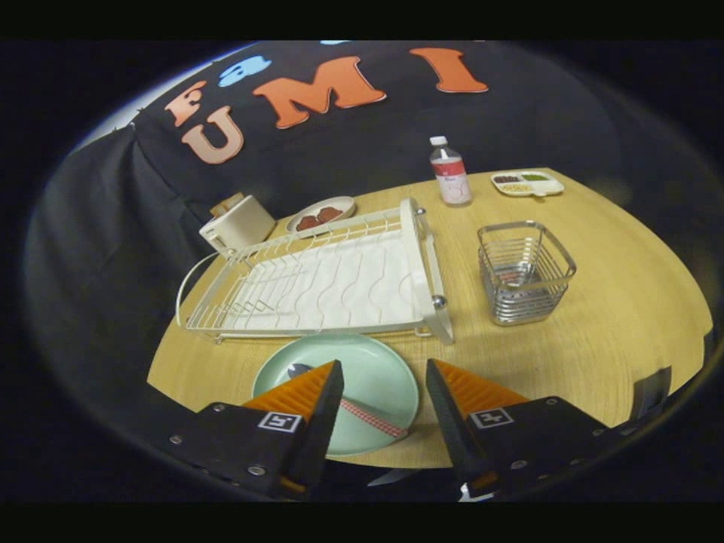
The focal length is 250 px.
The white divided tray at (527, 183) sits 42.9 cm from the camera.
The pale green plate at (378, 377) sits 24.1 cm from the camera.
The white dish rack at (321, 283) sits 42.5 cm from the camera.
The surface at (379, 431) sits 19.0 cm from the camera.
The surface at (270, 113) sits 55.3 cm from the camera.
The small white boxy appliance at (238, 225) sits 59.2 cm from the camera.
